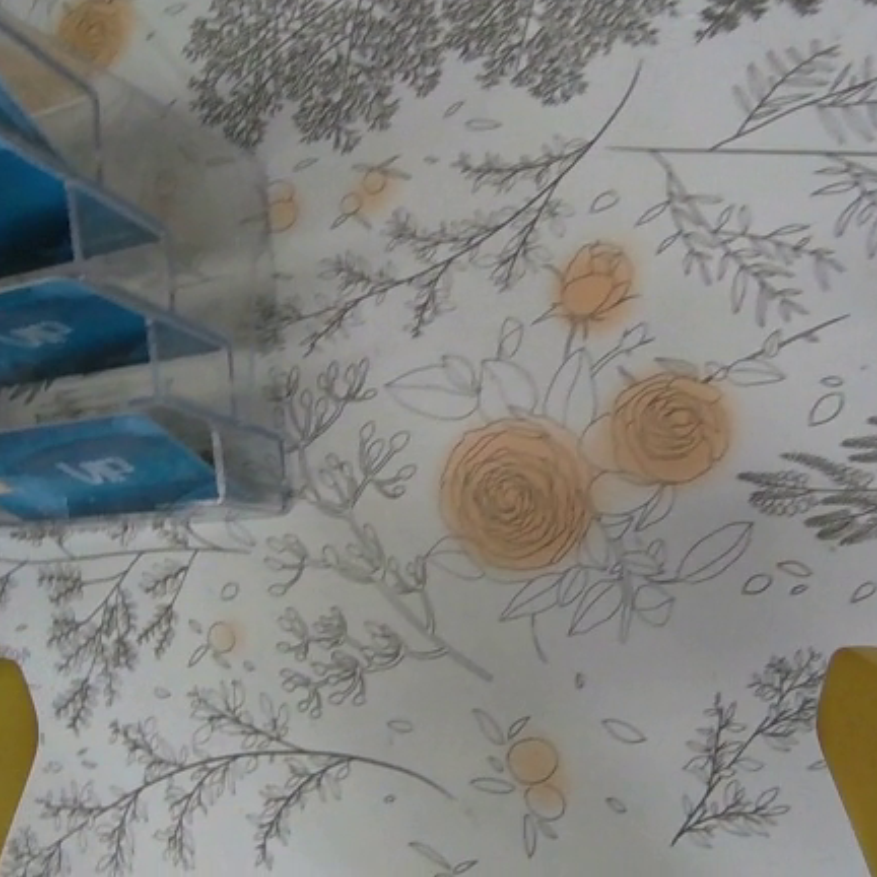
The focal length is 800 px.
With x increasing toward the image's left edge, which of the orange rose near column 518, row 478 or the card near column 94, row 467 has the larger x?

the card

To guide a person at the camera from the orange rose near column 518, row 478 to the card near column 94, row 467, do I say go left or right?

left

